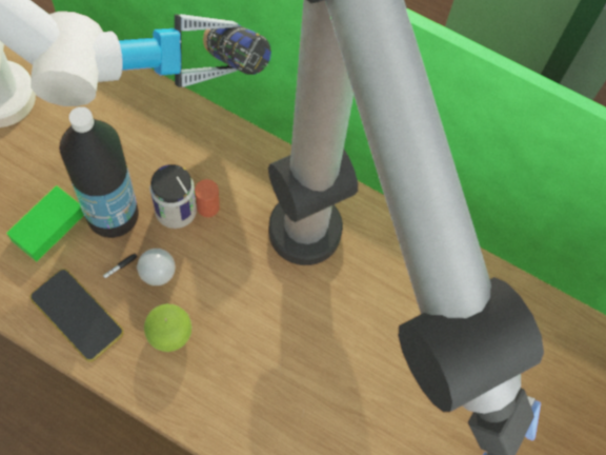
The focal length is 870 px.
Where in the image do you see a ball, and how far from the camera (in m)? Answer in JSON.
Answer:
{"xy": [156, 266], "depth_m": 1.369}

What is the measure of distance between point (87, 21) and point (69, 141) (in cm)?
18.1

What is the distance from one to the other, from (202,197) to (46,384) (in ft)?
3.42

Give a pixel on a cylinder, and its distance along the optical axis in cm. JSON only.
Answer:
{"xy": [207, 198], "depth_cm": 141.5}

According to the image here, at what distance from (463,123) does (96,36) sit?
24.85 inches

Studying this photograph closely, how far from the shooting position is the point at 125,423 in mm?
2186

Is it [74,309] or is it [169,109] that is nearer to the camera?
[74,309]

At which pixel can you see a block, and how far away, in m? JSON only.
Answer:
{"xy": [45, 223], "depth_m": 1.415}

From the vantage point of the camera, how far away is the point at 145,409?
1333 millimetres

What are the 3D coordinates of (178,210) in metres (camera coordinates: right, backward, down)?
(-0.200, -1.394, -0.028)

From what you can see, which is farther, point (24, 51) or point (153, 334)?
point (153, 334)

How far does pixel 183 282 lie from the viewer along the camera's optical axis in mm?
1422

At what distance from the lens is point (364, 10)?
0.81 meters

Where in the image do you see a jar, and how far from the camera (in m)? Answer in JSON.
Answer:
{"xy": [173, 196], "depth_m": 1.365}

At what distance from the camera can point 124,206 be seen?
4.511 feet

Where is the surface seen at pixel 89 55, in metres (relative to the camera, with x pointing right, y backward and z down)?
(-0.304, -1.239, -0.246)

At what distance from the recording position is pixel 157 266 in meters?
1.37

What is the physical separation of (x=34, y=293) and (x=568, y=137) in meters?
0.89

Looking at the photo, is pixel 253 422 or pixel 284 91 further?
pixel 284 91

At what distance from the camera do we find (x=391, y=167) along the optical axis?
0.81 meters

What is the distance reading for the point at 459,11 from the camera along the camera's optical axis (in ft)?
7.80
